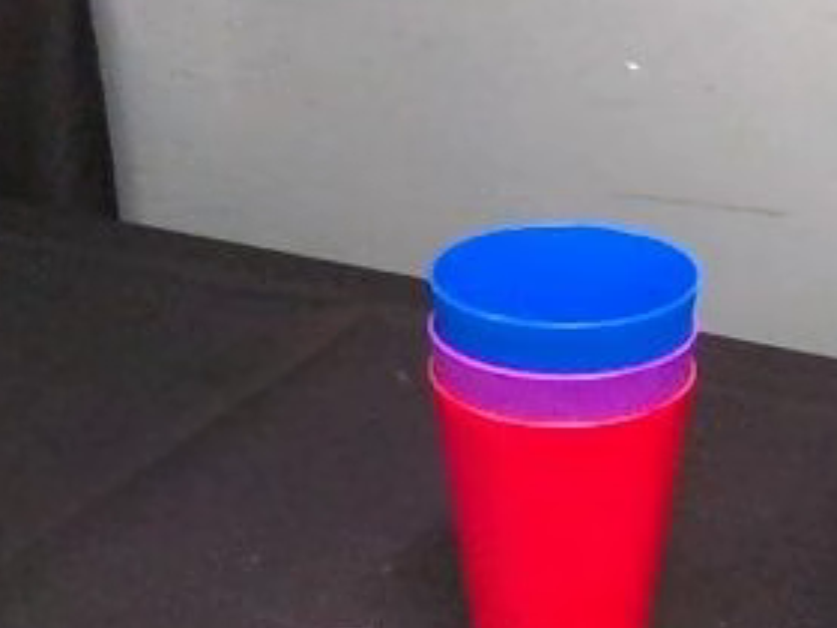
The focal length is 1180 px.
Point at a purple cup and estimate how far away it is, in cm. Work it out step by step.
Location: (524, 396)
Edge pixels: (435, 369), (685, 383)
Span in pixels = sqrt((685 - 435)^2 + (383 - 369)^2) = 250 px
True span ≈ 5.7 cm
Distance from the camera = focal length * true span / span in pixels = 1180 * 5.7 / 250 = 26.9 cm
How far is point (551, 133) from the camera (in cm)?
81.5
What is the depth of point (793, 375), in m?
0.458
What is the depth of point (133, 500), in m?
0.376
